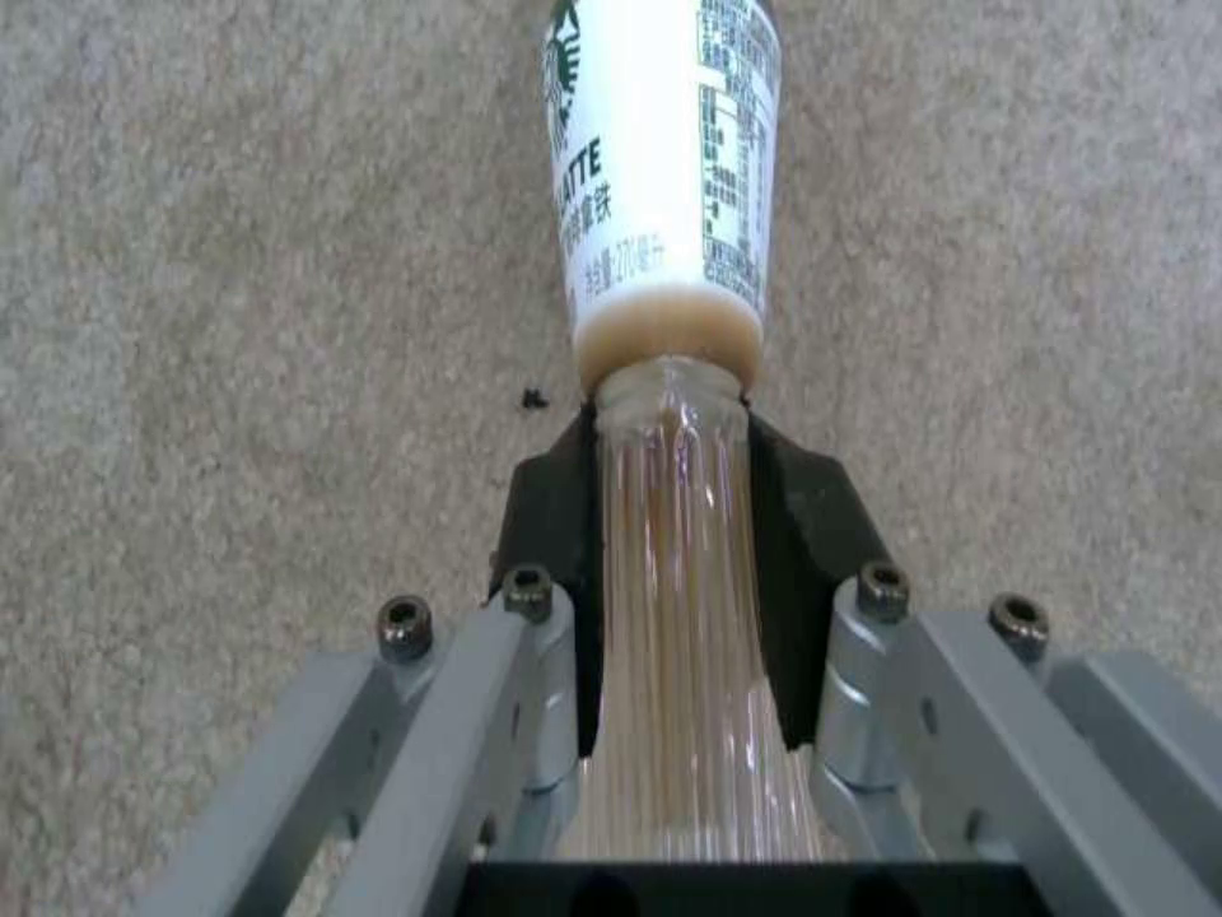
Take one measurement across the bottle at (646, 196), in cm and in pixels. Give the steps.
Physical size ≈ 4.4 cm
Opposite edges: (554, 196), (772, 196)
Apparent size = 772 - 554 = 218 px
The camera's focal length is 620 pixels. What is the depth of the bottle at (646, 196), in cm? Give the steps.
Distance from the camera = focal length × physical size / apparent size = 620 × 4.4 / 218 = 12.5 cm
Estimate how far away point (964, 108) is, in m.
0.177
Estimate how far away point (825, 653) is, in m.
0.090
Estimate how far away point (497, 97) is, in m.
0.169
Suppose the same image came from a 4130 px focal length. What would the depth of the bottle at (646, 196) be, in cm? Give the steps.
Distance from the camera = focal length × physical size / apparent size = 4130 × 4.4 / 218 = 83.4 cm
